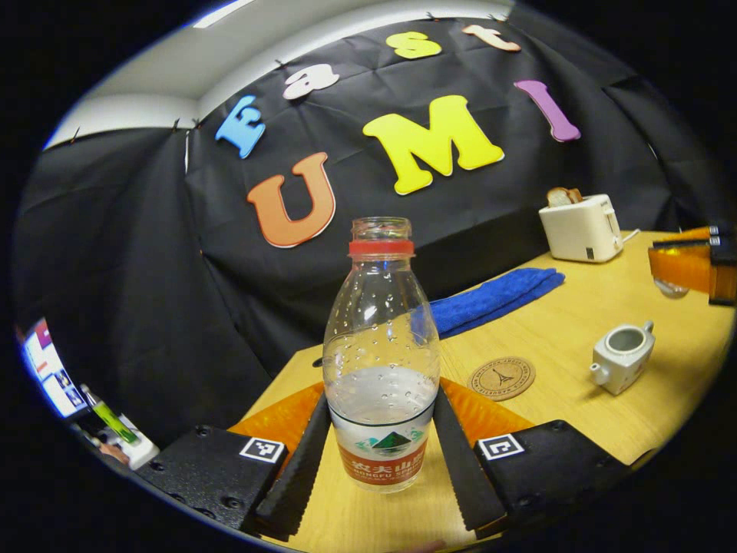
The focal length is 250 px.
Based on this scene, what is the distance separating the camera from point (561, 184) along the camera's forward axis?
0.518 meters

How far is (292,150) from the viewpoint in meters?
0.642

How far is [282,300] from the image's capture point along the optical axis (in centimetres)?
69.8

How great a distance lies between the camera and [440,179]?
1.854 feet

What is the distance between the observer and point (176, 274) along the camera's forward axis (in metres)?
0.590

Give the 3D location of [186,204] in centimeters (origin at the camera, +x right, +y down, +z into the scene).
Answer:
(-67.9, -30.2, 68.7)

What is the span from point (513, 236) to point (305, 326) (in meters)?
0.668

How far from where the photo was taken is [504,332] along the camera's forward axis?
32.8 cm

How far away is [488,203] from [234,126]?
0.950m

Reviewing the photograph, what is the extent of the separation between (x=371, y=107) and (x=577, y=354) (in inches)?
31.45

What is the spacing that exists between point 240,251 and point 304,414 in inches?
28.15

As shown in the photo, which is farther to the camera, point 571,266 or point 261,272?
point 261,272

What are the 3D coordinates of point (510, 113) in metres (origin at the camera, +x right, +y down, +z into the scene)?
(0.426, -0.583, 0.500)

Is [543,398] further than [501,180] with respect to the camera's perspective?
No

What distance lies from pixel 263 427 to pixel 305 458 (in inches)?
1.05

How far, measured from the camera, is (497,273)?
0.601 meters

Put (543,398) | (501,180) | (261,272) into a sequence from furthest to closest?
(261,272) → (501,180) → (543,398)

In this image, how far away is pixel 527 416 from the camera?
0.154m

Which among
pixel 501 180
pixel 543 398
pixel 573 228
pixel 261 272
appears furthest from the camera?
pixel 261 272

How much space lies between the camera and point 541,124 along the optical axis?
0.469 m

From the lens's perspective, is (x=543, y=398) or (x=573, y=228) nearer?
(x=543, y=398)

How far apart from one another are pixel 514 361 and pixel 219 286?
80.9 centimetres

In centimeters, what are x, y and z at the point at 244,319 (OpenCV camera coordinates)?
(-40.4, 15.3, 71.4)
